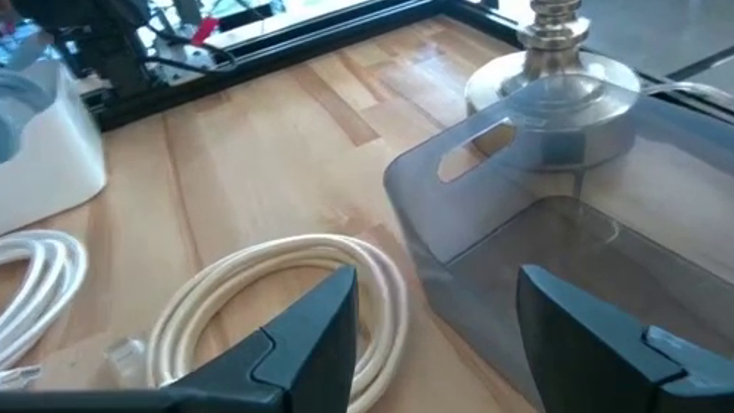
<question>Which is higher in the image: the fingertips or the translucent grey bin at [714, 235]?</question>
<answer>The translucent grey bin at [714, 235].</answer>
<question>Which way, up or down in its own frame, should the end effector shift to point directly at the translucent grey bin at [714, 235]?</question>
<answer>Down.</answer>
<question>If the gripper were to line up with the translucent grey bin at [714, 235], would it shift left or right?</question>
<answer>Right.</answer>
